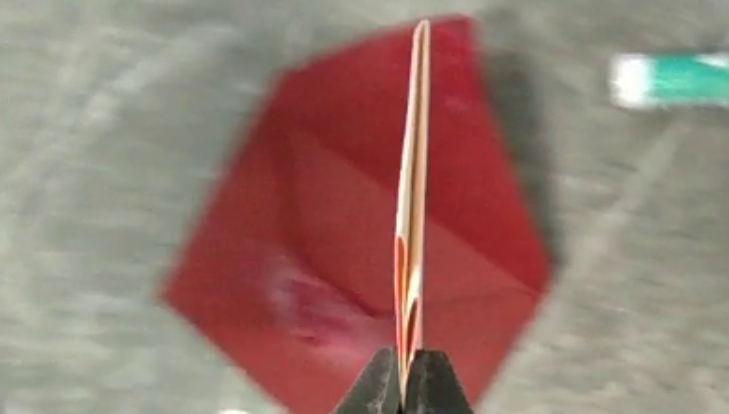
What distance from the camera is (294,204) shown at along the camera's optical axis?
379 millimetres

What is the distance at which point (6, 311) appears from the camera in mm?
465

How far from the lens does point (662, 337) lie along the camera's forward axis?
11.68 inches

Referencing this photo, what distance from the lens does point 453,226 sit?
33.9cm

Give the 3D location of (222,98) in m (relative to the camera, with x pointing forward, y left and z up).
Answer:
(0.406, 0.067, 0.051)

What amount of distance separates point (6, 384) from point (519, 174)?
310 millimetres

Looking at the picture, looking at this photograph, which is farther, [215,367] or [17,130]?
[17,130]

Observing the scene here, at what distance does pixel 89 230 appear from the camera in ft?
1.443

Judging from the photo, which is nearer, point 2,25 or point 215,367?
point 215,367

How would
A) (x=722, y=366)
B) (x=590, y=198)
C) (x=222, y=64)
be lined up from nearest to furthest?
(x=722, y=366), (x=590, y=198), (x=222, y=64)

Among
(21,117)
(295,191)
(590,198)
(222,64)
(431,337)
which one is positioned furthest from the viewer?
(21,117)

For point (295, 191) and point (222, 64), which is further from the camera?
point (222, 64)

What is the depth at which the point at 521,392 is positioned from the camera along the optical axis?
32.1 cm

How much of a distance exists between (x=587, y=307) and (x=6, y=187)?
330 millimetres

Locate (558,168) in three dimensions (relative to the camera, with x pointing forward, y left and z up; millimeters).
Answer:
(323, -78, 15)

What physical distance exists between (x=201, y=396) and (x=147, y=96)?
0.500 ft

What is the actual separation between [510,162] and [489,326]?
67 millimetres

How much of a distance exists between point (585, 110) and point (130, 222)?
0.775 ft

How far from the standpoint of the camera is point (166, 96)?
1.386 ft

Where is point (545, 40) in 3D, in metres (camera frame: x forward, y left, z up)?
(0.330, -0.074, 0.067)

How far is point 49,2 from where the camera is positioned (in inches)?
18.38

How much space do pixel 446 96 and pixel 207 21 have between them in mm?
150

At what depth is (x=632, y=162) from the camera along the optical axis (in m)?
0.308
